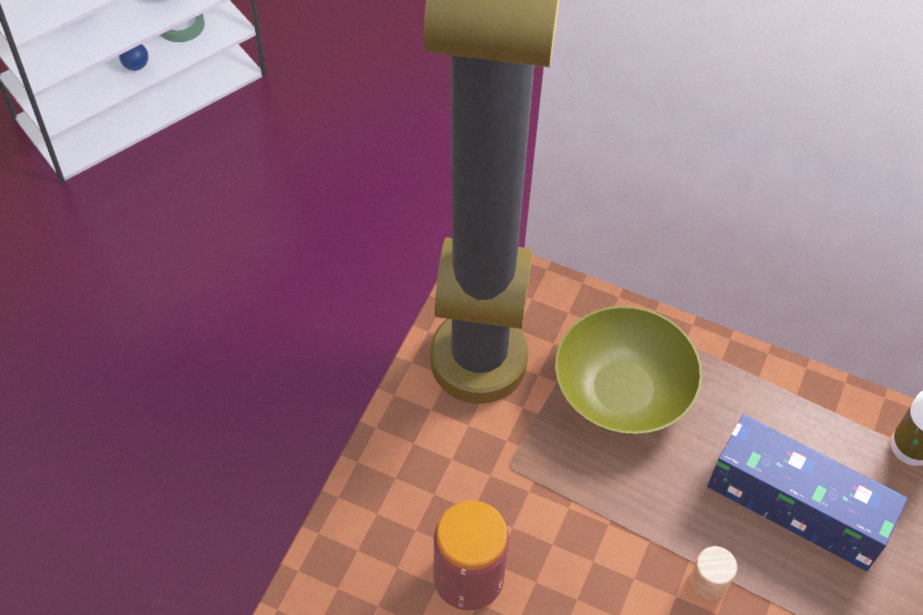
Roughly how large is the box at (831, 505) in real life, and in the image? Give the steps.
True size ~ 20.0 cm
Opposite edges: (723, 450), (890, 536)
Size in the image = sqrt((890 - 723)**2 + (536 - 450)**2) = 188 px
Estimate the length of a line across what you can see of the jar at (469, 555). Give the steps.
True size ~ 7.6 cm
Opposite edges: (434, 555), (507, 555)
Size in the image = 507 - 434 = 73 px
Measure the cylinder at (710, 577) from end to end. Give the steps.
True size ~ 6.0 cm
Opposite edges: (701, 596), (725, 549)
Size in the image = sqrt((725 - 701)**2 + (596 - 549)**2) = 53 px
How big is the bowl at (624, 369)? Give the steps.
True size ~ 17.3 cm
Opposite edges: (556, 369), (701, 369)
Size in the image = 701 - 556 = 145 px
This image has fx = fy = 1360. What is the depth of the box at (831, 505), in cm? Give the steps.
Depth = focal length * true size / size in the image = 1360 * 20.0 / 188 = 144.7 cm
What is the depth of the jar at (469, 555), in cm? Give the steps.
Depth = focal length * true size / size in the image = 1360 * 7.6 / 73 = 141.6 cm
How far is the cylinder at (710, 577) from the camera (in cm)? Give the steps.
Depth = focal length * true size / size in the image = 1360 * 6.0 / 53 = 154.0 cm
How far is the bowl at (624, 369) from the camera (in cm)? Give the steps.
Depth = focal length * true size / size in the image = 1360 * 17.3 / 145 = 162.3 cm
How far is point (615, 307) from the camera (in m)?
1.665
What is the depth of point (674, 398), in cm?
163.8
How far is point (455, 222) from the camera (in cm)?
136.8
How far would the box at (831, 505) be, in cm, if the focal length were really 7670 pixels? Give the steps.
Depth = focal length * true size / size in the image = 7670 * 20.0 / 188 = 816.0 cm
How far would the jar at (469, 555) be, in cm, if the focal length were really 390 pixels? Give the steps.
Depth = focal length * true size / size in the image = 390 * 7.6 / 73 = 40.6 cm
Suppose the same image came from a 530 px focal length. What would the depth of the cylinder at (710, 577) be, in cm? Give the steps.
Depth = focal length * true size / size in the image = 530 * 6.0 / 53 = 60.0 cm
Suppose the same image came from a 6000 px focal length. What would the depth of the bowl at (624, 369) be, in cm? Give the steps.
Depth = focal length * true size / size in the image = 6000 * 17.3 / 145 = 715.9 cm
